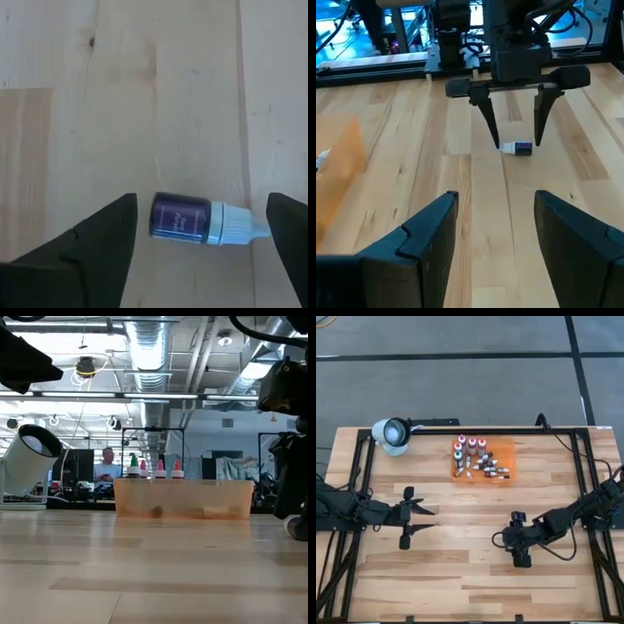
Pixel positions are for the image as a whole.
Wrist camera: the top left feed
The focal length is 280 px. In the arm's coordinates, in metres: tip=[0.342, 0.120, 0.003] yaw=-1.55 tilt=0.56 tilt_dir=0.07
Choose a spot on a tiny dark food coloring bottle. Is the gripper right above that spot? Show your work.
Tiny dark food coloring bottle: pixel (182, 217)
Where the gripper would land: (202, 203)
Error right in the image: about -0.008 m
Error up in the image: about -0.006 m
Image right, in the arm's axes = (cos(yaw), sin(yaw)) = (cos(-1.55), sin(-1.55)) = (0.021, -1.000)
Image up, in the arm's axes = (-sin(yaw), cos(yaw)) = (1.000, 0.021)
Move = error right * image right + error up * image up = -0.008 * (0.021, -1.000) + (-0.006) * (1.000, 0.021) = (-0.006, 0.008) m
Target = tip + move = (0.342, 0.120) + (-0.006, 0.008) = (0.336, 0.128) m
Length of the move = sqrt((-0.006)^2 + 0.008^2) = 0.010 m
Lined up (within 0.02 m)? 0.010 < 0.02, so yes
